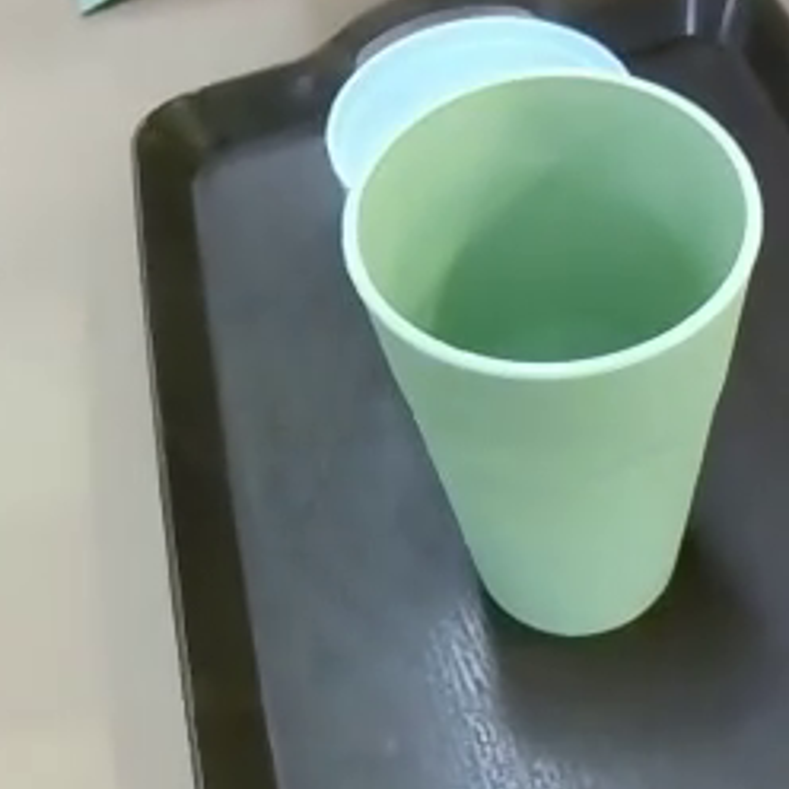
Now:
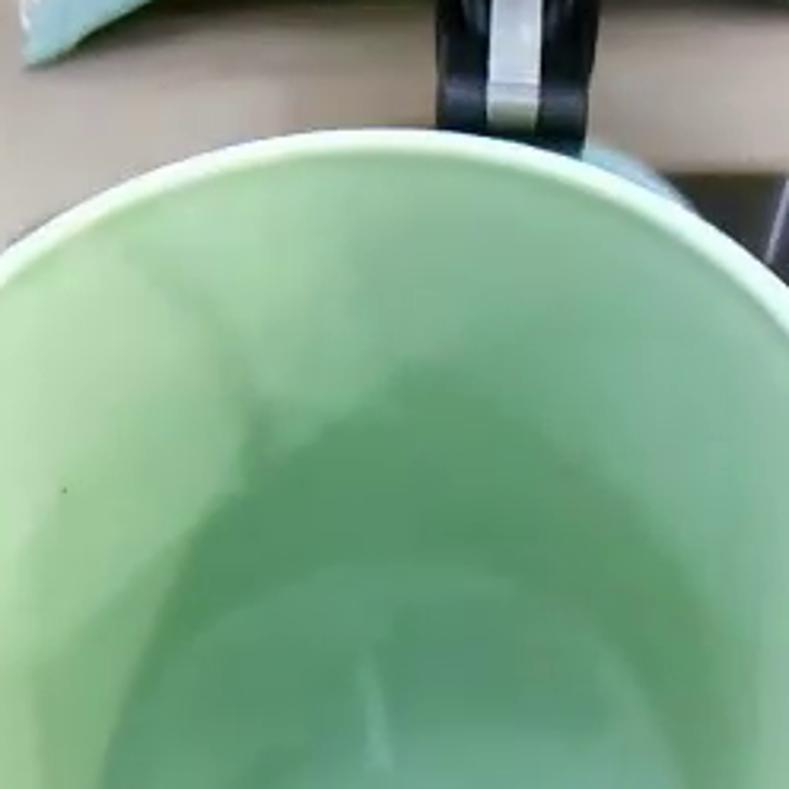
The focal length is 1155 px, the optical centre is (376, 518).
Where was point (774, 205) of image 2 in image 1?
out of view
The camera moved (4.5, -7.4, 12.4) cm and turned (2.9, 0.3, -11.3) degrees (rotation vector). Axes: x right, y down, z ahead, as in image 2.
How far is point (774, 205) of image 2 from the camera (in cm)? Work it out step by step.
Same point in image 1: out of view, so can't triangulate
Depth ≈ 34.2 cm
